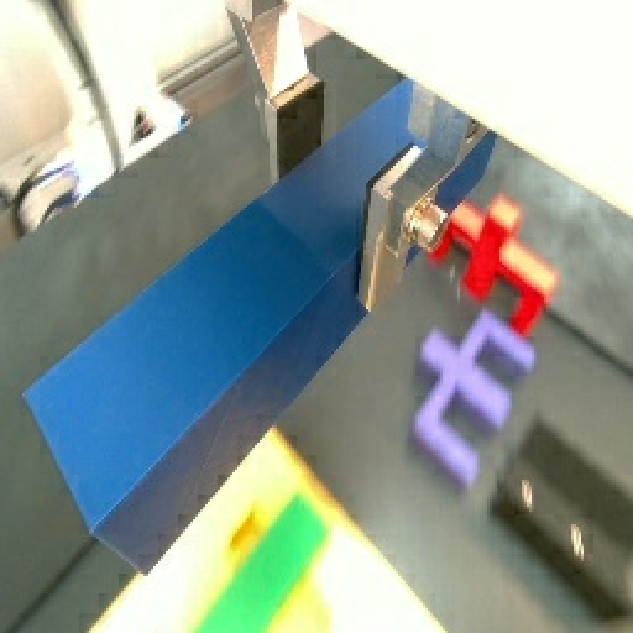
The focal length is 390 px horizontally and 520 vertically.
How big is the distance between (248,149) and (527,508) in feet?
1.314

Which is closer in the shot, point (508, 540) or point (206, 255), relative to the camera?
point (206, 255)

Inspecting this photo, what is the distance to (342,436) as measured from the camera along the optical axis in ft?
1.399

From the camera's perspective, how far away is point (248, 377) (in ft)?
0.396

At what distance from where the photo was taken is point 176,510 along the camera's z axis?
0.402 ft

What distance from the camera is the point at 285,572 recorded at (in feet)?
0.947

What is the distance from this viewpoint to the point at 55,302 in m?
0.350

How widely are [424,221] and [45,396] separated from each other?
0.388ft

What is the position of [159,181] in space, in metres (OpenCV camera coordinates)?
(-0.155, -0.107, 0.399)

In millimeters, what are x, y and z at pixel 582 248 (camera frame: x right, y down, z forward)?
(353, -69, 495)

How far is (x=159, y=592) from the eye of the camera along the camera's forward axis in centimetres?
30.4

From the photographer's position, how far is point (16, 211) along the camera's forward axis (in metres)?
0.574

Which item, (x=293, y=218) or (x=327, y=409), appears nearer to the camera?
(x=293, y=218)

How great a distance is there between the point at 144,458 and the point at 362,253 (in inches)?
3.44

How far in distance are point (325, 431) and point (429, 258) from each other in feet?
0.833

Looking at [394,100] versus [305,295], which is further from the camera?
[394,100]

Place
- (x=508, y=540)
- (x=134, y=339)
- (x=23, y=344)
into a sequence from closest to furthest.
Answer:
(x=134, y=339) → (x=23, y=344) → (x=508, y=540)

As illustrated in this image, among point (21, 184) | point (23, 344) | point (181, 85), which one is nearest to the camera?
point (23, 344)

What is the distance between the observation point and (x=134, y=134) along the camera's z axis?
1.615 ft

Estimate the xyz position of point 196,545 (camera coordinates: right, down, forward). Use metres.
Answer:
(-0.094, 0.141, 0.320)

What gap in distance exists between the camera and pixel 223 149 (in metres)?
0.438

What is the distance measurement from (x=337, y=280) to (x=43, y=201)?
59.7 centimetres

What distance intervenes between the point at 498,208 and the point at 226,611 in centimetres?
41.8
